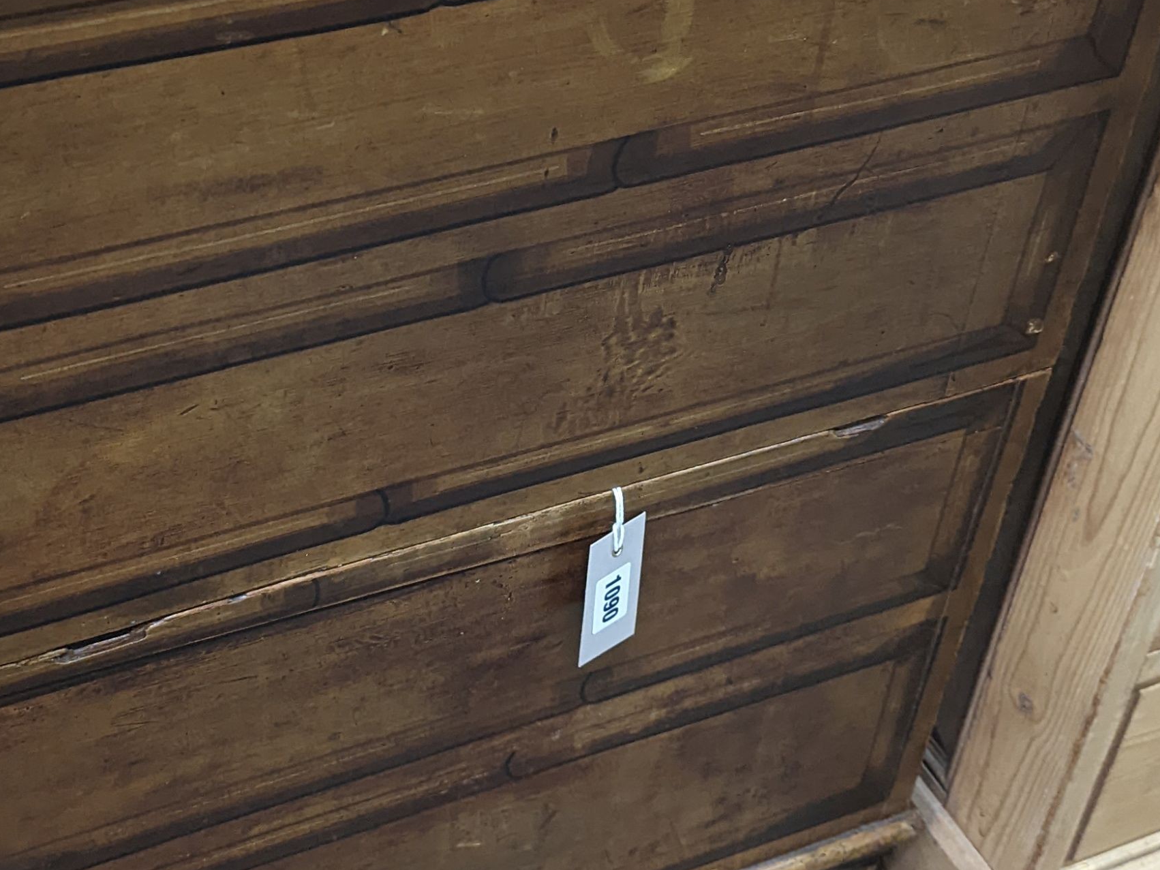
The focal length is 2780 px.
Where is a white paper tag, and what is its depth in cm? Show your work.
Pixel: (612, 592)
Edge pixels: (595, 658), (633, 517)
Size in pixels = sqrt((633 - 595)^2 + (658 - 517)^2) = 146 px
Physical size ≈ 7.3 cm
Depth = focal length * physical size / size in pixels = 2780 * 7.3 / 146 = 139.0 cm
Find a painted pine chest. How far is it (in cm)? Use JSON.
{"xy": [332, 159], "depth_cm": 114.3}
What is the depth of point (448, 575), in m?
1.33
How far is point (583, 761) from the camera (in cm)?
148.6
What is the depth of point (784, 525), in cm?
142.3
